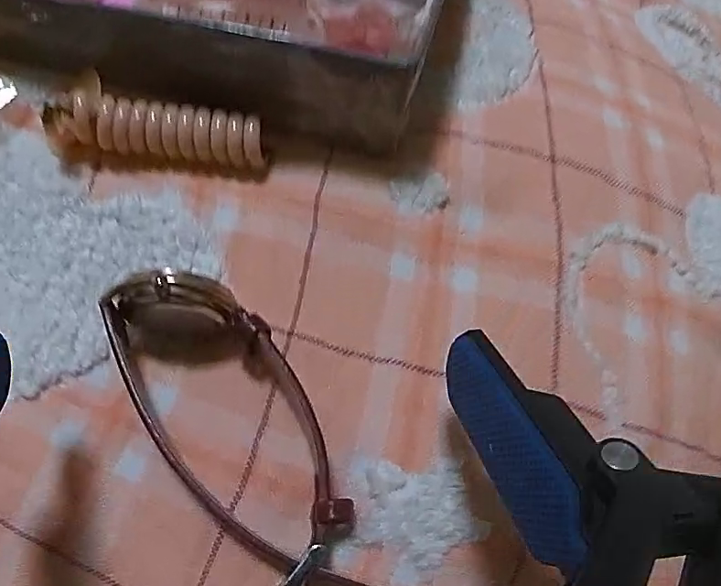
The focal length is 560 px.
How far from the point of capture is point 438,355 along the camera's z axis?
155mm

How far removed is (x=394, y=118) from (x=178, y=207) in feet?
0.238

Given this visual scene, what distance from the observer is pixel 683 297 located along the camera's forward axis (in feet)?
0.552

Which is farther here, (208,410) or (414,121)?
(414,121)

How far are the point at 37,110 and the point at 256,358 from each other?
12.4cm

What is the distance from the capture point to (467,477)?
5.49 inches

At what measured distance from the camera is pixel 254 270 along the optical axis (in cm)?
16.2

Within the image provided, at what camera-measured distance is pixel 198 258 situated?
162 mm

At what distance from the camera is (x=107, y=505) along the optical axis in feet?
0.416

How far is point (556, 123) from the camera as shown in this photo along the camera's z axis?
19.1cm

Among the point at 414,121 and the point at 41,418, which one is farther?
the point at 414,121

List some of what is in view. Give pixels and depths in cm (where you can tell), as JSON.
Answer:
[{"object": "dark shallow box", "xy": [143, 44], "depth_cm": 15.4}, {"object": "peach spiral hair tie", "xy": [161, 131]}, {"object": "rose-gold watch", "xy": [184, 309], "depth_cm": 14.1}]

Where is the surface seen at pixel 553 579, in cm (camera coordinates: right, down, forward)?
(5.5, 7.7, 13.1)

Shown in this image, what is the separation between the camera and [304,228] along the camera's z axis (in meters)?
0.169

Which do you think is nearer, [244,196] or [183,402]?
[183,402]

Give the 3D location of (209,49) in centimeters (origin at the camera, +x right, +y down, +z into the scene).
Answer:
(-4.3, -7.2, 15.1)

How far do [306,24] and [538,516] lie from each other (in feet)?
0.550

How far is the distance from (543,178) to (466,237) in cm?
3.7
